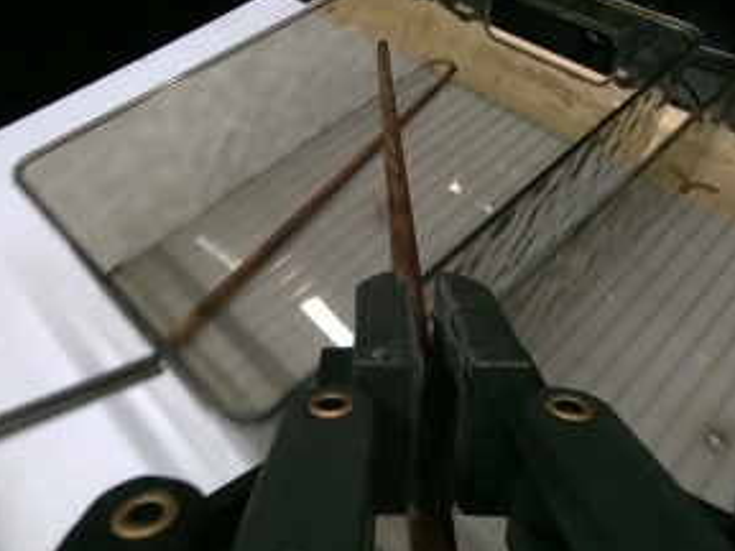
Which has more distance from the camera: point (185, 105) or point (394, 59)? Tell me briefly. Farther: point (394, 59)
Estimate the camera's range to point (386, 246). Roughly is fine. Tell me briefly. It's roughly 28 centimeters from the lens.
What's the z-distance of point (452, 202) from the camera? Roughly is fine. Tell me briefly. Its depth is about 29 centimeters.
